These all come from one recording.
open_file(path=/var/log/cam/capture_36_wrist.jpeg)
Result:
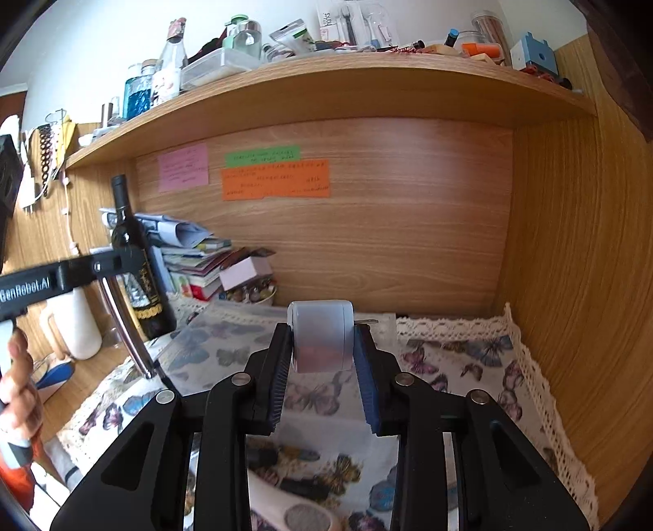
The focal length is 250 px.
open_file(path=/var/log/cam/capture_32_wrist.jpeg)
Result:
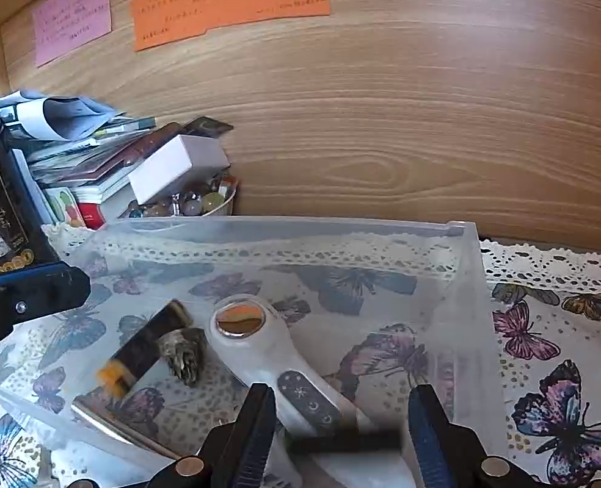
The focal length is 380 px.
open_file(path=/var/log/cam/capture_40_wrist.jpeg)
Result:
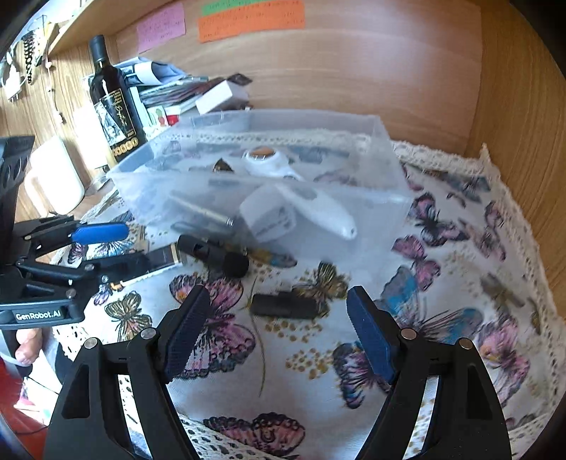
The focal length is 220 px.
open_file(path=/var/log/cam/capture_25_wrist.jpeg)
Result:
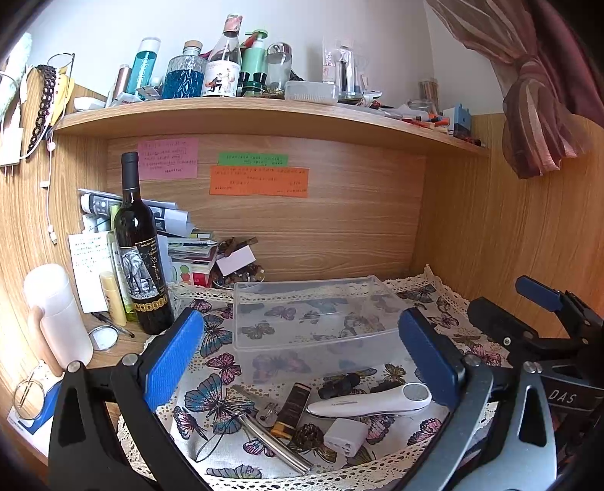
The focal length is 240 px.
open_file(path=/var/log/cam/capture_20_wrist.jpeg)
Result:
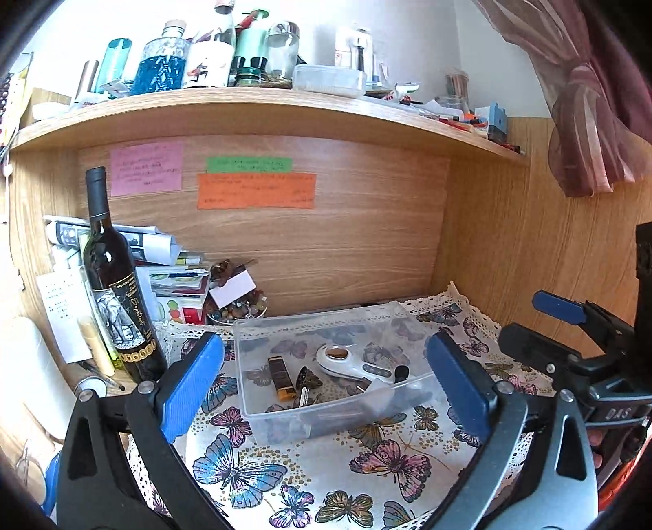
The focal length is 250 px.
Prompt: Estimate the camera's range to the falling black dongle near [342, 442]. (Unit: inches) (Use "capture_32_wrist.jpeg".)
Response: About 5.8 inches.

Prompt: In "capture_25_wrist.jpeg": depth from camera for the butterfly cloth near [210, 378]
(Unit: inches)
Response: I'd say 9.9 inches.

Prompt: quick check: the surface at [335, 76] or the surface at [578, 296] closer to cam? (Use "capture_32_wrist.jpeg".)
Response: That would be the surface at [578, 296].

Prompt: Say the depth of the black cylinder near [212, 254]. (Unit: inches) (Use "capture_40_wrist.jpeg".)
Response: Around 6.2 inches.

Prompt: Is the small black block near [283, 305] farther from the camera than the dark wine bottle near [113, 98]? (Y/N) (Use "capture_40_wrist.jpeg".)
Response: N

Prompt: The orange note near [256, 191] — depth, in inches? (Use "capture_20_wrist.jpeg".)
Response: Around 15.9 inches.

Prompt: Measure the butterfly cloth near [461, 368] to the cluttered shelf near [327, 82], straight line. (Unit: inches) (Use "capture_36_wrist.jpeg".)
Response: My estimate is 14.3 inches.

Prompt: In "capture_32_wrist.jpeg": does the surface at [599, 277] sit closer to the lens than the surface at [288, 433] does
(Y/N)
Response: N

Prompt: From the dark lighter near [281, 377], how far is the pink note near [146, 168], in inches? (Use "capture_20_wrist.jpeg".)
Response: About 15.6 inches.

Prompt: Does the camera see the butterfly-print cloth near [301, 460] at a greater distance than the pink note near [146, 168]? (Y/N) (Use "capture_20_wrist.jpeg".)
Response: N

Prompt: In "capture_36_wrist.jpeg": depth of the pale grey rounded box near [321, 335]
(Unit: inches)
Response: Close to 4.5 inches.

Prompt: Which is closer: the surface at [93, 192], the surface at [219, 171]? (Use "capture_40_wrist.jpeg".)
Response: The surface at [219, 171], by the look of it.

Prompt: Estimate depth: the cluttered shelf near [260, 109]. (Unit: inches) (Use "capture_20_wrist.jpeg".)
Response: 7.9 inches.

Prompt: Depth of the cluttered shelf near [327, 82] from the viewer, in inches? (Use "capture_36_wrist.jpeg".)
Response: 6.9 inches.

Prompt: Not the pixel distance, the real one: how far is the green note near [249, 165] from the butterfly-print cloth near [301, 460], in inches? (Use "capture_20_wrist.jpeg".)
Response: Around 16.7 inches.

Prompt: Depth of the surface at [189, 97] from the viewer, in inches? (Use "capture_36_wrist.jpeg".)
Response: 6.8 inches.

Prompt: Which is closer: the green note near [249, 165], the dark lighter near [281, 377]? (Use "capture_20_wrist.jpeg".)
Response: Looks like the dark lighter.

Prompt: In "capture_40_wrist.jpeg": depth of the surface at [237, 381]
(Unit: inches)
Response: Estimated at 4.2 inches.

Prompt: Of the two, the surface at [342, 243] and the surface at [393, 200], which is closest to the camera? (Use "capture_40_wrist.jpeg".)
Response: The surface at [393, 200] is closer to the camera.

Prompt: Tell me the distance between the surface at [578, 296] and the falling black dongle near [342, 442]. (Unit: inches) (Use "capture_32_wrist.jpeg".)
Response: Around 8.4 inches, point to point.

